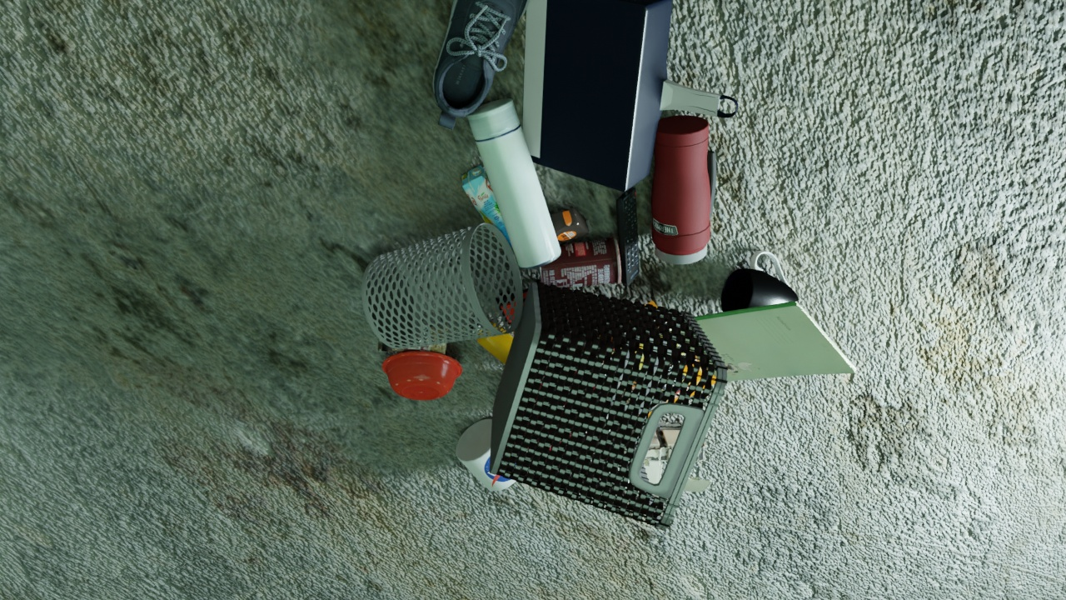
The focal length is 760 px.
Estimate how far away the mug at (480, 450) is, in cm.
135.0
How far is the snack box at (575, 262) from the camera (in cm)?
115.3
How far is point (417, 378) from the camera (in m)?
1.213
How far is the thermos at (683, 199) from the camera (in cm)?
109.6
